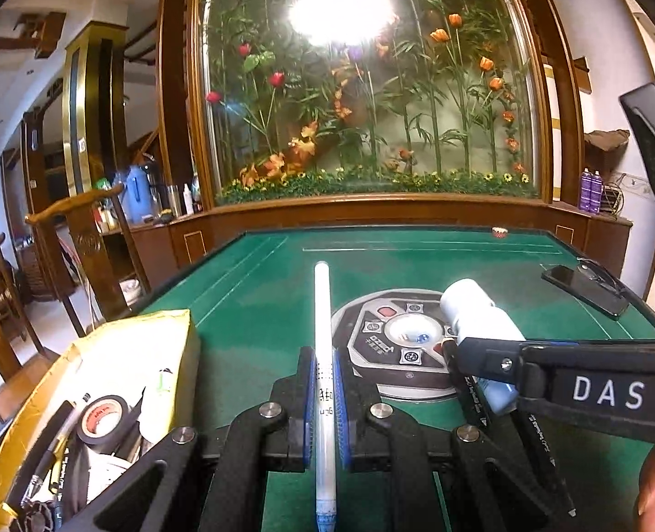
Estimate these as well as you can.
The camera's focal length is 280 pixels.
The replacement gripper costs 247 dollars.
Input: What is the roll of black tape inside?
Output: The yellow box
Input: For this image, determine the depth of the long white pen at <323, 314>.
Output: 13.1 cm
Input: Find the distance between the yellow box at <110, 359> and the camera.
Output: 23.1 cm
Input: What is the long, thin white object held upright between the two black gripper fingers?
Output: It is a pen.
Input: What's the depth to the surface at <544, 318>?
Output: 26.5 cm
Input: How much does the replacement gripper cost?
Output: 247 dollars
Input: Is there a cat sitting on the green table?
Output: No, there is no cat on the table.
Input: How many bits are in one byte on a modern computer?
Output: Eight bits
